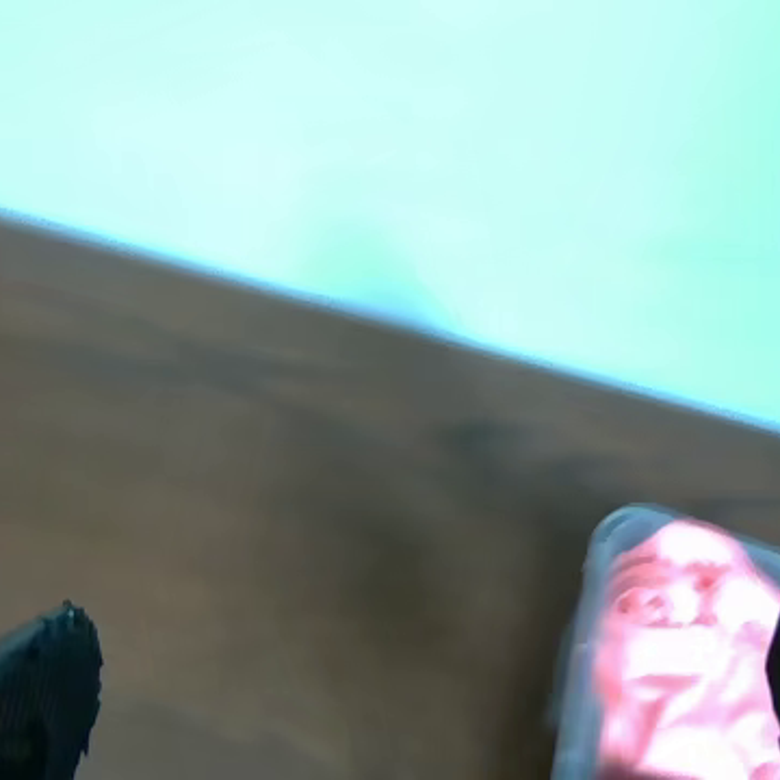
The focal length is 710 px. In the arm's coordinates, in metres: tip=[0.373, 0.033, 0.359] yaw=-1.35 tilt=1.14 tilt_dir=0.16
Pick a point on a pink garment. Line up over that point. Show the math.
Pink garment: pixel (690, 726)
Spot straight below the gripper: below the picture
Offset right in the picture ≈ 0.171 m
Offset up in the picture ≈ 0.055 m
Picture right, in the arm's axes = (cos(yaw), sin(yaw)) = (cos(-1.35), sin(-1.35)) = (0.219, -0.976)
Picture up, in the arm's axes = (-sin(yaw), cos(yaw)) = (0.976, 0.219)
Move = offset right × picture right + offset up × picture up = 0.171 × (0.219, -0.976) + 0.055 × (0.976, 0.219) = (0.091, -0.155) m
Goal = tip + move = (0.373, 0.033) + (0.091, -0.155) = (0.464, -0.122) m
Length of the move = √(0.091² + (-0.155)²) = 0.180 m
Lined up already (within 0.02 m)? 0.180 ≥ 0.02, so no
